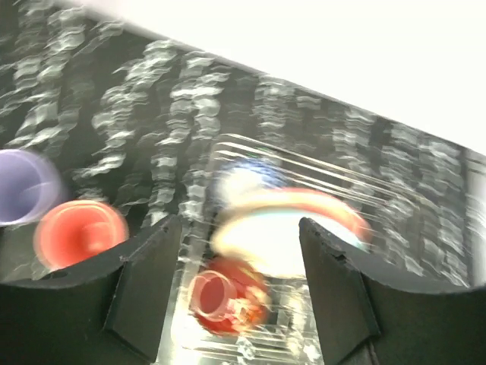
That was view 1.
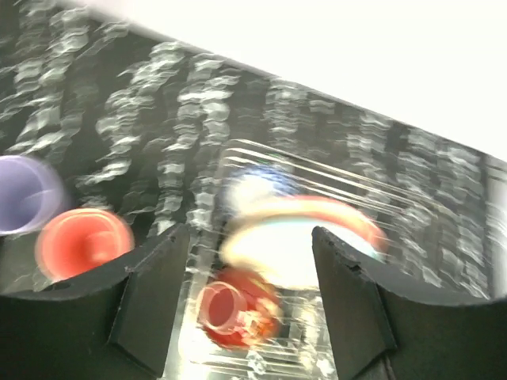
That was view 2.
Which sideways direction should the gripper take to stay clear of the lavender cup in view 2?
right

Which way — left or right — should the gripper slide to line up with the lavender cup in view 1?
left

